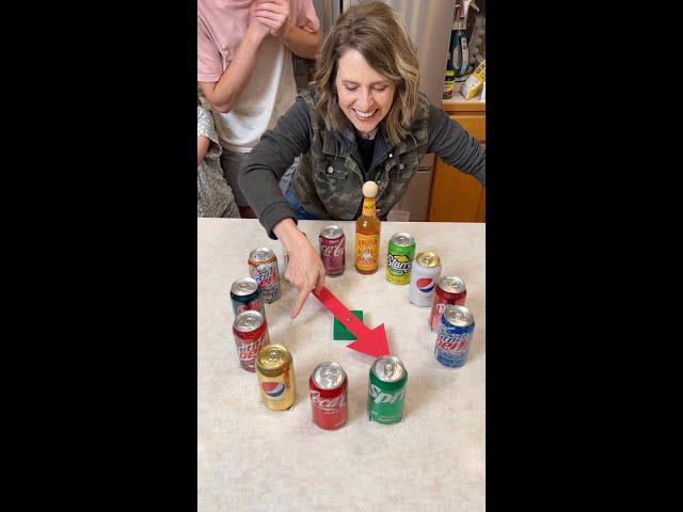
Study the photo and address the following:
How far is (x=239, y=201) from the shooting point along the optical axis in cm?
196

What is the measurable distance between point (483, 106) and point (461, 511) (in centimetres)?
186

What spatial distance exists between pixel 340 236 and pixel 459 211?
1475 millimetres

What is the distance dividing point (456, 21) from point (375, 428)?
193cm

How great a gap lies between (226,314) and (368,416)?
436 mm

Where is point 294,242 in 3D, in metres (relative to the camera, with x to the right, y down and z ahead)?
(-0.12, -0.03, 1.08)

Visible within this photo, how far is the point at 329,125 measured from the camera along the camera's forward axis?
126cm

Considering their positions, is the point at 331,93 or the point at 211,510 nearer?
the point at 211,510

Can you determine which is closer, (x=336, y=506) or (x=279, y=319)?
(x=336, y=506)

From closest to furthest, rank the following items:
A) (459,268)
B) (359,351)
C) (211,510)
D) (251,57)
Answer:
1. (211,510)
2. (359,351)
3. (459,268)
4. (251,57)

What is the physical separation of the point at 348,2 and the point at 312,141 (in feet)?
3.07

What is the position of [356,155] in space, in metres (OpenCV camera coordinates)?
(0.05, -0.31, 1.31)

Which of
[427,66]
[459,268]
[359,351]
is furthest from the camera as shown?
[427,66]

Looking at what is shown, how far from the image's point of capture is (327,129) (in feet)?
4.19

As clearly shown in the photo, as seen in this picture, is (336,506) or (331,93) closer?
(336,506)

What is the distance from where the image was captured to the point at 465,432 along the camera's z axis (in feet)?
2.66

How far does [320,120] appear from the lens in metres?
1.28

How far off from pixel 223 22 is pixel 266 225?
0.91 m

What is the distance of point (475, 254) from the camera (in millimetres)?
1218

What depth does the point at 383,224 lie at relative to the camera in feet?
4.34

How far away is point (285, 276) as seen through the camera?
109 cm

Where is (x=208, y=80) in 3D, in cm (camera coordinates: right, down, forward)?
(-51, -67, 162)

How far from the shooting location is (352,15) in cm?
115
